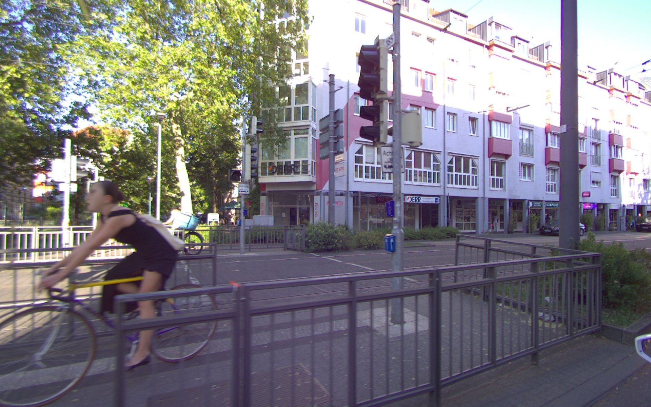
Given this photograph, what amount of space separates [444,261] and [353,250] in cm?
328

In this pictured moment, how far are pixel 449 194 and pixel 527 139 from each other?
31.2 feet

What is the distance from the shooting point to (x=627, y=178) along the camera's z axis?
4204cm

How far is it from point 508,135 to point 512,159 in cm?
215

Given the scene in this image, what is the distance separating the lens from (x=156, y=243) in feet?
9.31

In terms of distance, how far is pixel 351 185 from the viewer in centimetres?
2235

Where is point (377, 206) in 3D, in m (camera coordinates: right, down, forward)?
(4.54, 0.04, 30.32)

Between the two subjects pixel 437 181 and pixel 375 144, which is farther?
pixel 437 181

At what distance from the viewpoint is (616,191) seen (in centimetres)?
4010

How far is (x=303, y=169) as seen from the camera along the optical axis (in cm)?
2055

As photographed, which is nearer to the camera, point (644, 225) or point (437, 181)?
point (437, 181)

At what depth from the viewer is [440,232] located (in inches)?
891

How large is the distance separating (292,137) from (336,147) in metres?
8.65

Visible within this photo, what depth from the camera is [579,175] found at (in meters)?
36.2

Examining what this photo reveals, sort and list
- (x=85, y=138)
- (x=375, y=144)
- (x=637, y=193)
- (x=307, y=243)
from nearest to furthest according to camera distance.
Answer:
(x=375, y=144)
(x=307, y=243)
(x=85, y=138)
(x=637, y=193)

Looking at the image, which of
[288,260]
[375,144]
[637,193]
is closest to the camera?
[375,144]

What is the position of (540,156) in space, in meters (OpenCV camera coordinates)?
(20.89, -4.66, 32.83)

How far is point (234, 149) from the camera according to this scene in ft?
131

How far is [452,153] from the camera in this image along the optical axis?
27.0 metres

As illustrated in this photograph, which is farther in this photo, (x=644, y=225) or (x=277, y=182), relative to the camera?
(x=644, y=225)

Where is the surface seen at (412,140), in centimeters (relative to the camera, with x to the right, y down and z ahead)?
(110, -81, 435)

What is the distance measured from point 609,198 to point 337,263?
1761 inches

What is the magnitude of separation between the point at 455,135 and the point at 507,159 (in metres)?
6.84
